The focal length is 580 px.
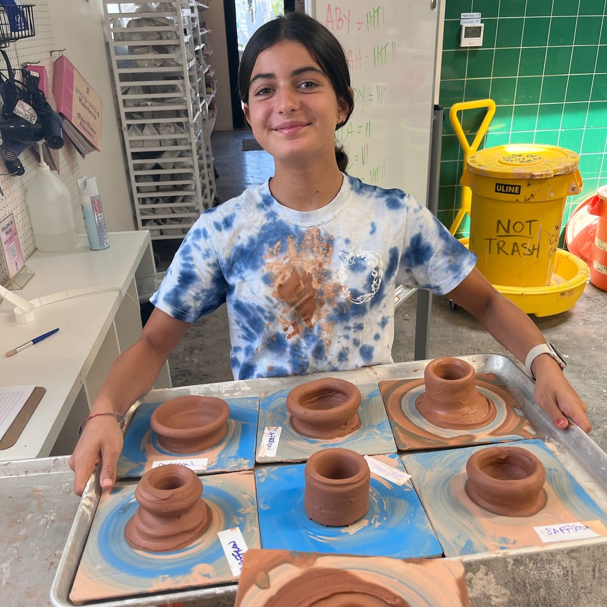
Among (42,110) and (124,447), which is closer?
(124,447)

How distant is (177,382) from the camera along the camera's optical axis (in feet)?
9.53

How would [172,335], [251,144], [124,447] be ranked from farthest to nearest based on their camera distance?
[251,144] > [172,335] > [124,447]

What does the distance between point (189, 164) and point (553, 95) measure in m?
2.39

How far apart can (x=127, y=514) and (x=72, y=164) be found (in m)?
2.05

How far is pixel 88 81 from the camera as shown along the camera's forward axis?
3041mm

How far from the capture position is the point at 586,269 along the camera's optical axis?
3369 mm

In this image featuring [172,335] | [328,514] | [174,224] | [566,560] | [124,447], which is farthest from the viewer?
[174,224]

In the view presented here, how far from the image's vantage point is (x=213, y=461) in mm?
976

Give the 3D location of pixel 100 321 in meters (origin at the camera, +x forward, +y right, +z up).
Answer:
(1.61, -0.56, -0.05)

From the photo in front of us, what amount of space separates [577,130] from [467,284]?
3.07m

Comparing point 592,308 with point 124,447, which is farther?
point 592,308

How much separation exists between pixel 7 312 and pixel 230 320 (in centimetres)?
75

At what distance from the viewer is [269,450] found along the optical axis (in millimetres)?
989

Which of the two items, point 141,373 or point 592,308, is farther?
point 592,308

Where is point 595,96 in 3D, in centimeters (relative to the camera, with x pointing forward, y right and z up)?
(376, 189, 133)

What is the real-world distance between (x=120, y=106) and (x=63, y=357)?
2594 mm

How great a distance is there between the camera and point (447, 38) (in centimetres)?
347

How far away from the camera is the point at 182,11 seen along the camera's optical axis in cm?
365

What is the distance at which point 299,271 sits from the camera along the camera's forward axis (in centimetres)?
129

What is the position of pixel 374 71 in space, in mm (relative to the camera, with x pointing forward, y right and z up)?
(2193, 267, 874)

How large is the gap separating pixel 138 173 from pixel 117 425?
2997 millimetres

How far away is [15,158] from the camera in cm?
187
